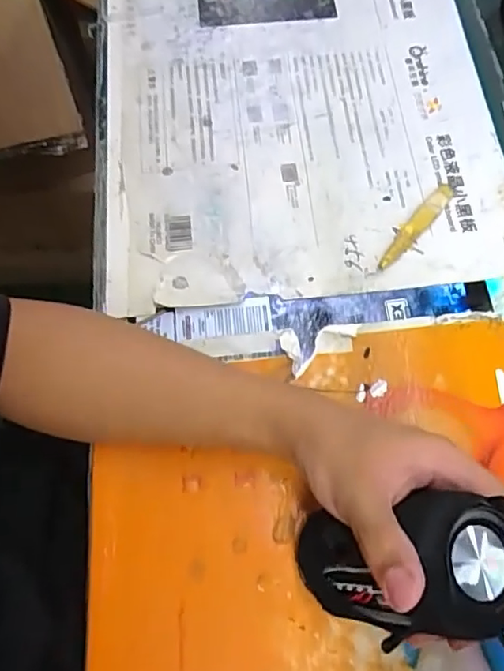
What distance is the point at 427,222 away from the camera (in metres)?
0.485

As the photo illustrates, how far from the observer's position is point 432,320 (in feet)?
1.485

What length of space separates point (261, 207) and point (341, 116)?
12.7cm

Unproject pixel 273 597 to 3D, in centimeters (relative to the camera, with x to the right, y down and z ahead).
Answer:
(1.6, 17.8, 38.9)

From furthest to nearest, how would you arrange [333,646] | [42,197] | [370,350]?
[42,197] → [370,350] → [333,646]

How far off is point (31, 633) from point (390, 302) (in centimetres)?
35.4

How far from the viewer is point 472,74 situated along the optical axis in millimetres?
541

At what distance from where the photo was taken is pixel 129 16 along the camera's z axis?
0.589m

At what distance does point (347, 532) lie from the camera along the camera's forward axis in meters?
0.312

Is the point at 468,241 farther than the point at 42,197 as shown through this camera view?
No

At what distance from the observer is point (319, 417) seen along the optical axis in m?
0.349

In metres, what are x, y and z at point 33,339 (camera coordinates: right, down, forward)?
(-0.146, 0.002, 0.390)

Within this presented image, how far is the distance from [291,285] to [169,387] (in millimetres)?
147

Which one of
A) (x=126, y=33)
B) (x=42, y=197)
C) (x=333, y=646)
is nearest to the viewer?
(x=333, y=646)

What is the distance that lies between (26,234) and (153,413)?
80.2 cm

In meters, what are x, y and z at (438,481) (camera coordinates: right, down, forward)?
(0.100, 0.077, 0.298)

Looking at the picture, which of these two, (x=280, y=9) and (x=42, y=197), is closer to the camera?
(x=280, y=9)

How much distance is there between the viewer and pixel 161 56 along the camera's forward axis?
57.0 centimetres

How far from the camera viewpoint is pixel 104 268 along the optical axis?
19.45 inches

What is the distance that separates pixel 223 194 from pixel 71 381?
0.715 feet

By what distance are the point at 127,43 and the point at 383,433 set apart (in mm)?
487

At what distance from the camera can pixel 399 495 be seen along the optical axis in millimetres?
299

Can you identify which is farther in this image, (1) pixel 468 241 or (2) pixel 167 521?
(1) pixel 468 241
